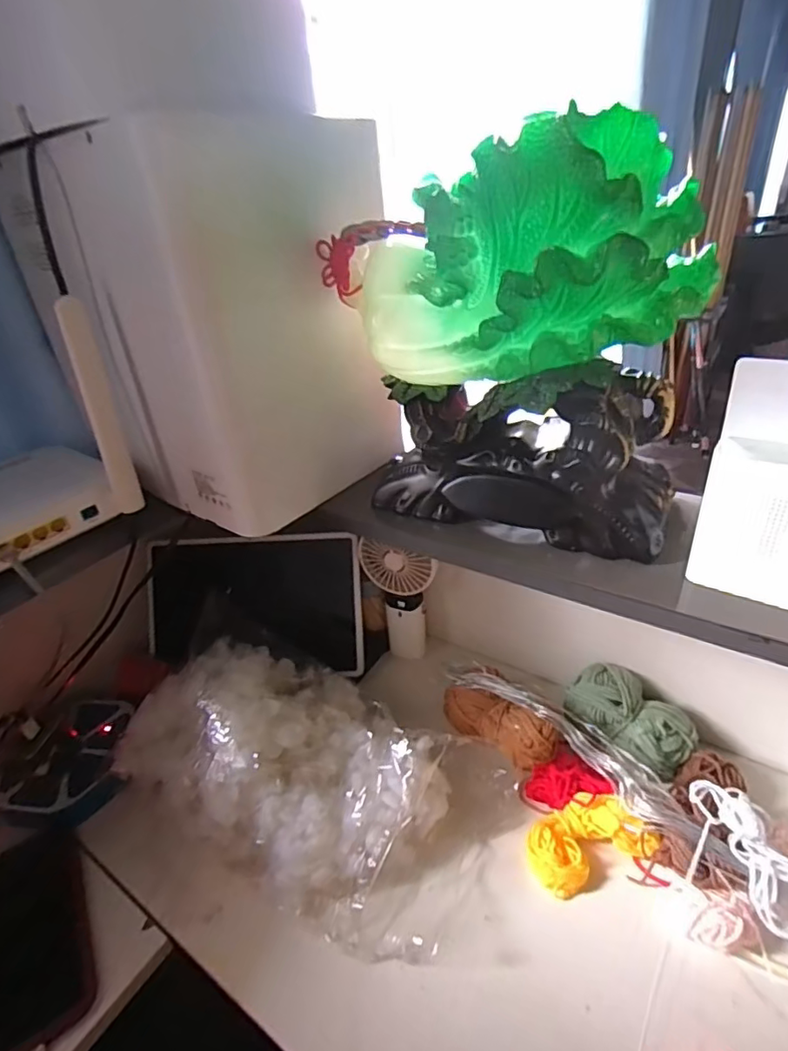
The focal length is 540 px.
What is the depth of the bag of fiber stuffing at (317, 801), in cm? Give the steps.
Endpoints: (115, 757), (508, 956)
Physical span ≈ 38.6 cm
Span in the image = √((508 - 115)² + (956 - 757)²) = 441 px
Distance = focal length × physical span / span in the image = 540 × 38.6 / 441 = 47.3 cm
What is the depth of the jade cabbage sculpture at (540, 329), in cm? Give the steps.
Endpoints: (572, 103), (572, 552)
Physical span ≈ 30.0 cm
Span in the image = 552 - 103 = 449 px
Distance = focal length × physical span / span in the image = 540 × 30.0 / 449 = 36.1 cm
